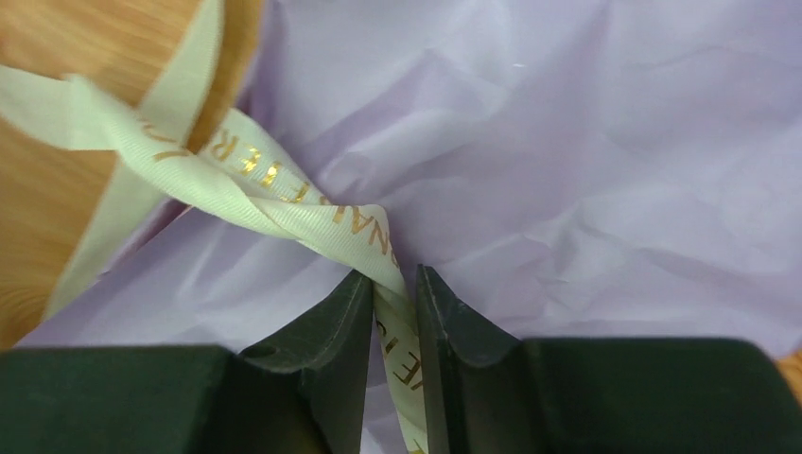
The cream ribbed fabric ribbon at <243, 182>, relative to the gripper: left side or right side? left
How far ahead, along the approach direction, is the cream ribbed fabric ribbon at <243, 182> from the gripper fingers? approx. 27 millimetres
